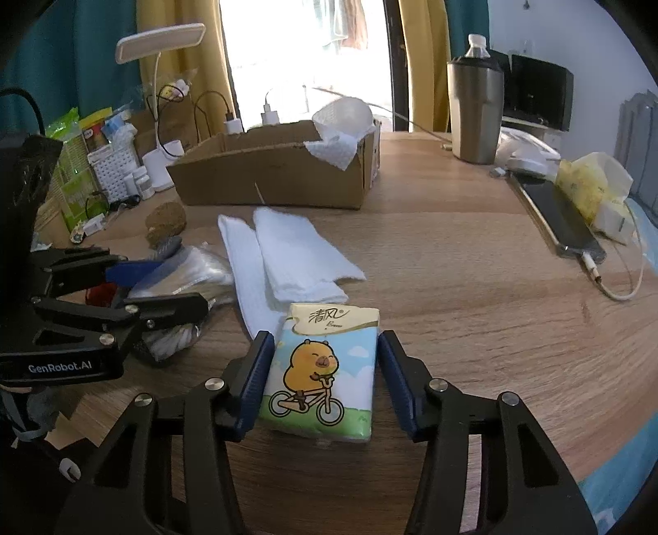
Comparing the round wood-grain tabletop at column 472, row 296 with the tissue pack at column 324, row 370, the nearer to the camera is the tissue pack.
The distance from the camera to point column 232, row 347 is 0.144 m.
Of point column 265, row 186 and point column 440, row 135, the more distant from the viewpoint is point column 440, row 135.
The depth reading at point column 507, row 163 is 0.270 m.
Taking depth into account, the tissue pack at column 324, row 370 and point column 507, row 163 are 0.369 m apart.
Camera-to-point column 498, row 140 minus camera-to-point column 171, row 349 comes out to 0.169 m.
